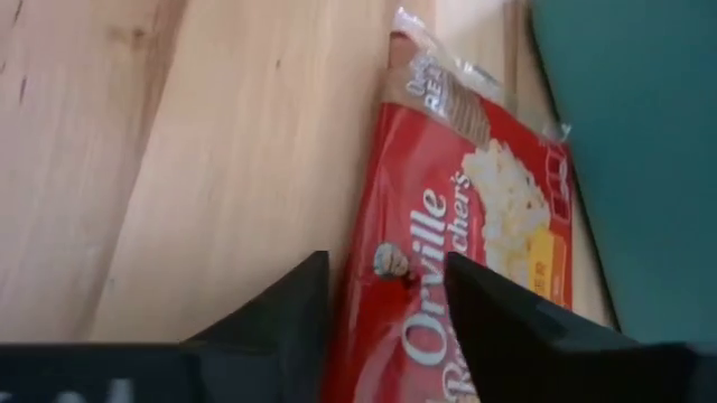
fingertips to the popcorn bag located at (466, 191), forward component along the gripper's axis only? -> 1.1 cm
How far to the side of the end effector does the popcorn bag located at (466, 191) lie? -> 2.4 cm to the right
